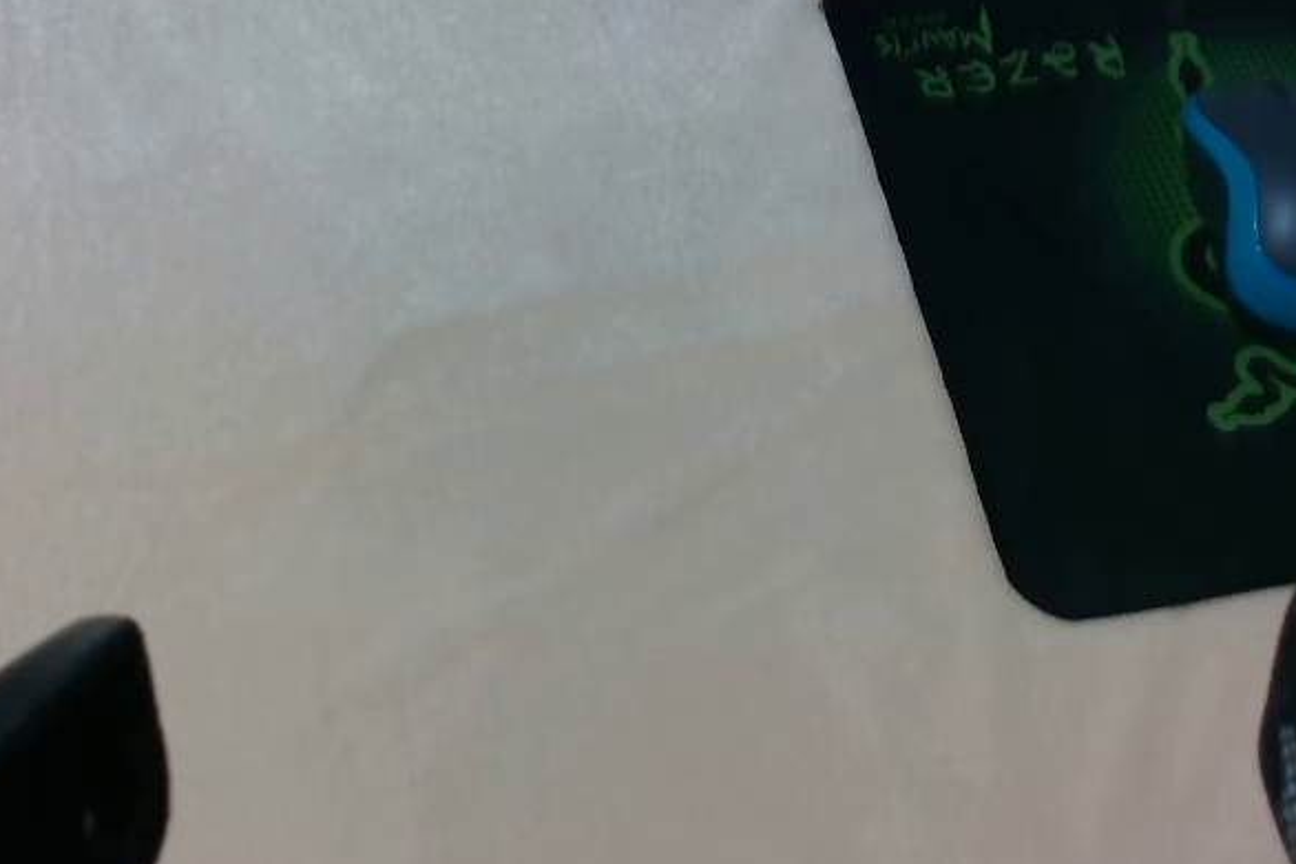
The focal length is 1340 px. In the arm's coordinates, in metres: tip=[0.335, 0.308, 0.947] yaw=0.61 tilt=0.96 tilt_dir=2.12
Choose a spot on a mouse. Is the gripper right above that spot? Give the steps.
Mouse: pixel (1290, 211)
Going straight down, the gripper lands: below the image
Gap right in the image ≈ 0.192 m
Gap up in the image ≈ 0.199 m
Image right, in the arm's axes = (cos(yaw), sin(yaw)) = (cos(0.61), sin(0.61)) = (0.820, 0.573)
Image up, in the arm's axes = (-sin(yaw), cos(yaw)) = (-0.573, 0.820)
Move = gap right · image right + gap up · image up = 0.192 · (0.820, 0.573) + 0.199 · (-0.573, 0.820) = (0.043, 0.273) m
New position = tip + move = (0.335, 0.308) + (0.043, 0.273) = (0.378, 0.581) m
Distance to move = √(0.043² + 0.273²) = 0.276 m
Lined up (within 0.02 m)? 0.276 ≥ 0.02, so no
